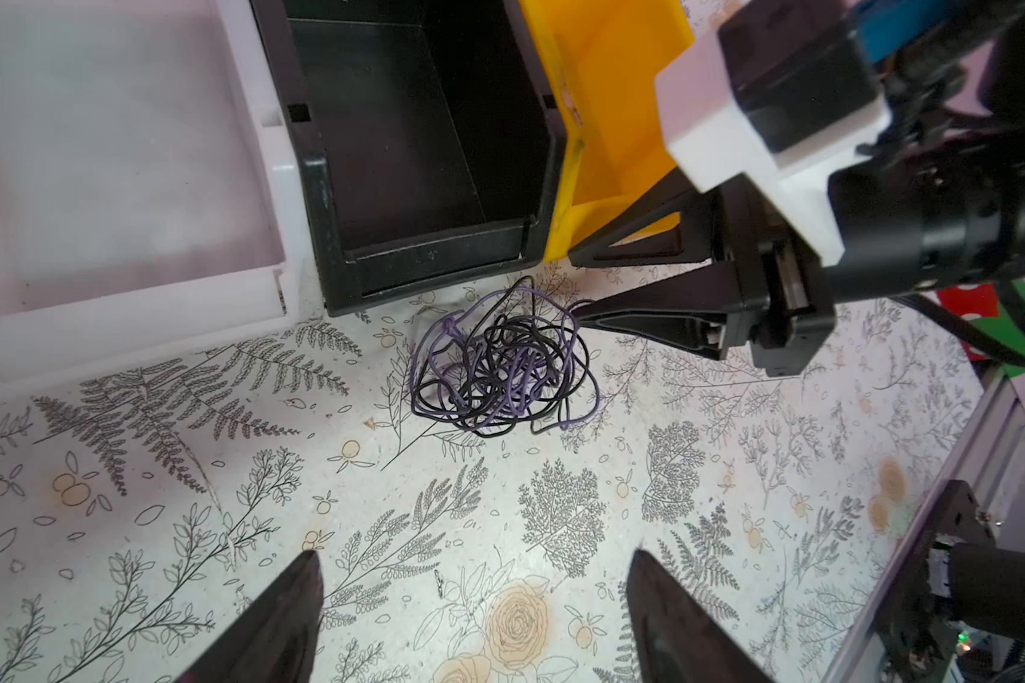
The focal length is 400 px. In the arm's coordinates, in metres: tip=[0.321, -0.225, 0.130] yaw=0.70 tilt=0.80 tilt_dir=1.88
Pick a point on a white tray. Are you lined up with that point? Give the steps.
White tray: at (94, 152)
Where the gripper would land if it went straight down: (398, 505)
Gap right in the image ~ -0.143 m
Gap up in the image ~ 0.147 m
Image right, in the arm's axes = (cos(yaw), sin(yaw)) = (cos(0.70), sin(0.70)) = (0.765, 0.644)
Image up, in the arm's axes = (-sin(yaw), cos(yaw)) = (-0.644, 0.765)
Move = gap right * image right + gap up * image up = -0.143 * (0.765, 0.644) + 0.147 * (-0.644, 0.765) = (-0.204, 0.020) m
Goal = tip + move = (0.321, -0.225) + (-0.204, 0.020) = (0.117, -0.205) m
Distance to move = sqrt((-0.204)**2 + 0.020**2) = 0.205 m
Lined up (within 0.02 m)? 0.205 >= 0.02, so no
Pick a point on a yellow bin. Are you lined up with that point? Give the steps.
Yellow bin: at (605, 90)
Where the gripper would land if it went straight down: (398, 505)
Gap right in the image ~ 0.130 m
Gap up in the image ~ 0.254 m
Image right, in the arm's axes = (cos(yaw), sin(yaw)) = (cos(0.70), sin(0.70)) = (0.765, 0.644)
Image up, in the arm's axes = (-sin(yaw), cos(yaw)) = (-0.644, 0.765)
Move = gap right * image right + gap up * image up = 0.130 * (0.765, 0.644) + 0.254 * (-0.644, 0.765) = (-0.064, 0.278) m
Goal = tip + move = (0.321, -0.225) + (-0.064, 0.278) = (0.257, 0.053) m
Distance to move = sqrt((-0.064)**2 + 0.278**2) = 0.285 m
Lined up (within 0.02 m)? 0.285 >= 0.02, so no
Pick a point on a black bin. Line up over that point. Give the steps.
Black bin: at (404, 121)
Where the gripper would land if it went straight down: (398, 505)
Gap right in the image ~ -0.007 m
Gap up in the image ~ 0.201 m
Image right, in the arm's axes = (cos(yaw), sin(yaw)) = (cos(0.70), sin(0.70)) = (0.765, 0.644)
Image up, in the arm's axes = (-sin(yaw), cos(yaw)) = (-0.644, 0.765)
Move = gap right * image right + gap up * image up = -0.007 * (0.765, 0.644) + 0.201 * (-0.644, 0.765) = (-0.135, 0.149) m
Goal = tip + move = (0.321, -0.225) + (-0.135, 0.149) = (0.186, -0.076) m
Distance to move = sqrt((-0.135)**2 + 0.149**2) = 0.201 m
Lined up before moving (within 0.02 m)? 0.201 >= 0.02, so no
